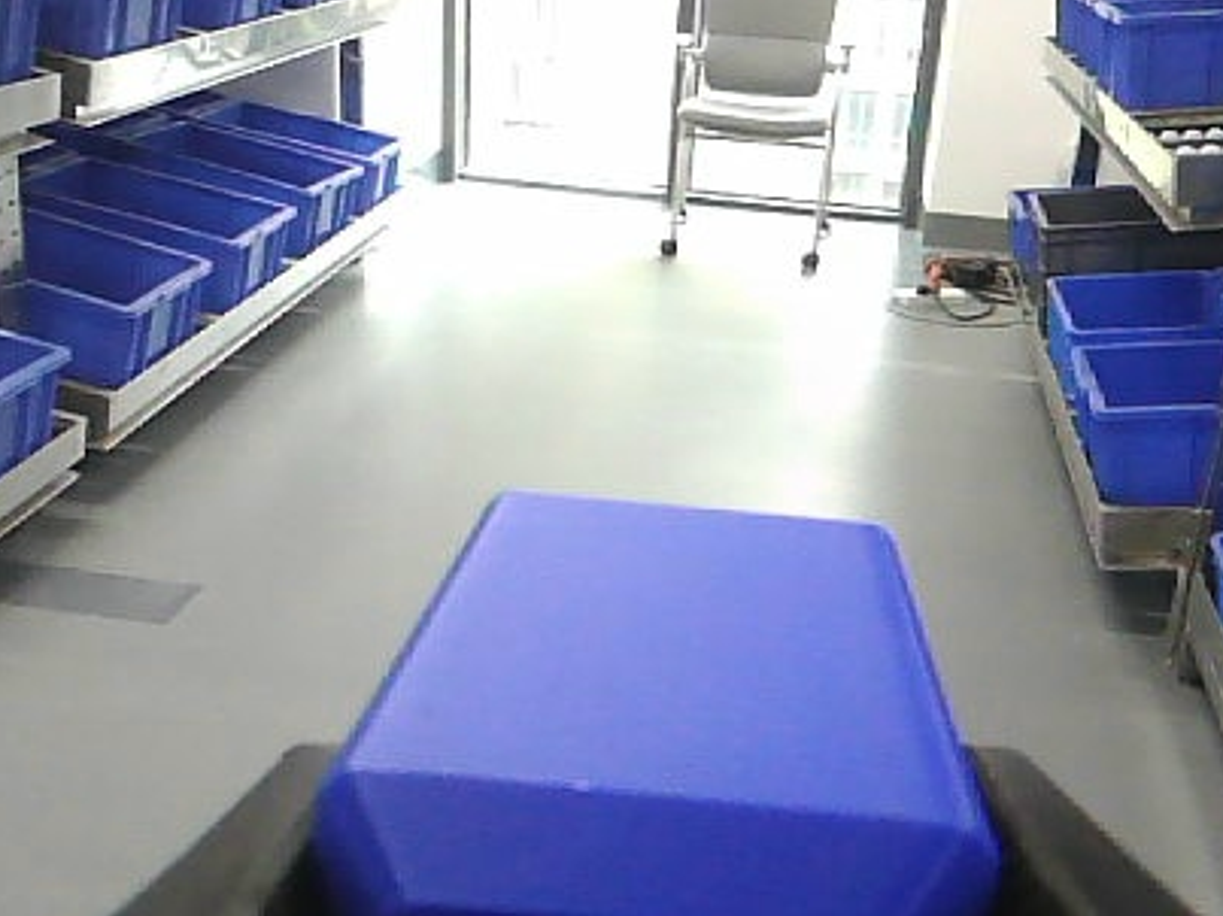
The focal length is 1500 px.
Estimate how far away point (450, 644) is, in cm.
11.6
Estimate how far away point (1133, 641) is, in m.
2.391
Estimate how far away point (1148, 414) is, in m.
2.313
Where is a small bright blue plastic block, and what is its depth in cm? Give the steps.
Location: (663, 774)
Opposite edges: (320, 875), (996, 875)
Apparent size = 996 - 320 = 676 px
Physical size ≈ 4.7 cm
Depth = focal length · physical size / apparent size = 1500 · 4.7 / 676 = 10.4 cm
